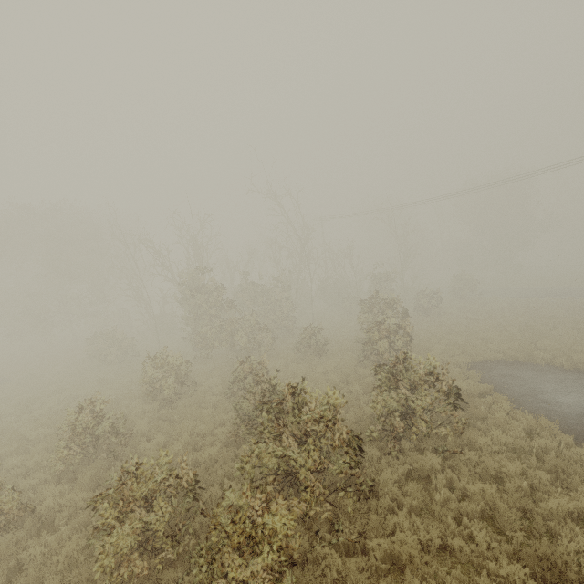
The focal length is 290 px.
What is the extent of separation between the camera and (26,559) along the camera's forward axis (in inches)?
257

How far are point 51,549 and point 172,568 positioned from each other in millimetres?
3319

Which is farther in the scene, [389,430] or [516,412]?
[516,412]

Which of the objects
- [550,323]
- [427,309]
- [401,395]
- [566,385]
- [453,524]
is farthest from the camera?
[427,309]

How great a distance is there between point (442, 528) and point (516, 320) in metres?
19.0

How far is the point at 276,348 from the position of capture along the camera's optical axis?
20.5 meters

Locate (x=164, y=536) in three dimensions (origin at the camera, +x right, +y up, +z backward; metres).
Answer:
(-2.59, -4.97, -5.95)

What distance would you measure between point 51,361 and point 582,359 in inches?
1371

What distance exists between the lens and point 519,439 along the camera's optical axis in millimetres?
8523

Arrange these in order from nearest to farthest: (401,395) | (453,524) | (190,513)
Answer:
1. (453,524)
2. (190,513)
3. (401,395)

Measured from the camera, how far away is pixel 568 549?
5168mm

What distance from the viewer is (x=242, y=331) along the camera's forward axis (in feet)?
59.6

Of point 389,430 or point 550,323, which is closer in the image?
point 389,430

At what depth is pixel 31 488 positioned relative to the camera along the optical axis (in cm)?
872

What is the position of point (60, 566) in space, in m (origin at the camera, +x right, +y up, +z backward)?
(-4.64, -5.51, -5.86)

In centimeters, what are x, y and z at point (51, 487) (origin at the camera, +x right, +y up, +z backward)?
(-659, -536, -800)

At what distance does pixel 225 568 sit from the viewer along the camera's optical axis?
461 centimetres

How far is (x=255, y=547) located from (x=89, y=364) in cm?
2183

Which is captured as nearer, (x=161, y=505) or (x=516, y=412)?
(x=161, y=505)

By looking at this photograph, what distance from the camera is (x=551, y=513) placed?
6.19m
